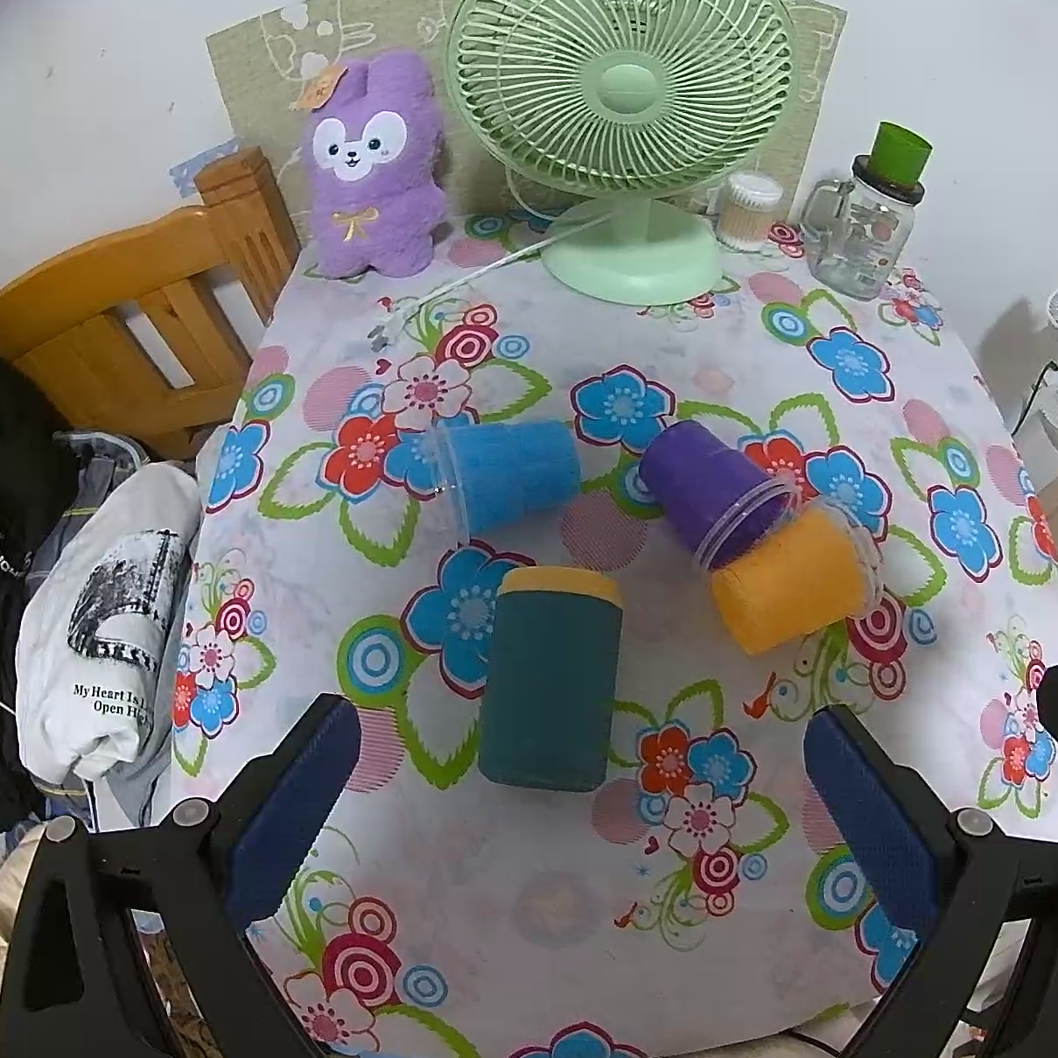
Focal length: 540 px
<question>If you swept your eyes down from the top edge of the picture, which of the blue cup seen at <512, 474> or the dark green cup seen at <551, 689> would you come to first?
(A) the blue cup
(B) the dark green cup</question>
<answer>(A)</answer>
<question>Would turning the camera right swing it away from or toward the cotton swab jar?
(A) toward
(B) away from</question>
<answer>(A)</answer>
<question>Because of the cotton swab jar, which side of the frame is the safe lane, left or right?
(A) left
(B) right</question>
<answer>(A)</answer>
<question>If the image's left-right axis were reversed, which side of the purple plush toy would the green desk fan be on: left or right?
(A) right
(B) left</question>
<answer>(B)</answer>
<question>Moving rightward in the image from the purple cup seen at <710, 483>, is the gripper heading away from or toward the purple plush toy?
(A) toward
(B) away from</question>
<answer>(B)</answer>
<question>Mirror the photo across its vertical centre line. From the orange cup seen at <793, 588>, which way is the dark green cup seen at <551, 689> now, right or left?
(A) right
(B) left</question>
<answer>(A)</answer>
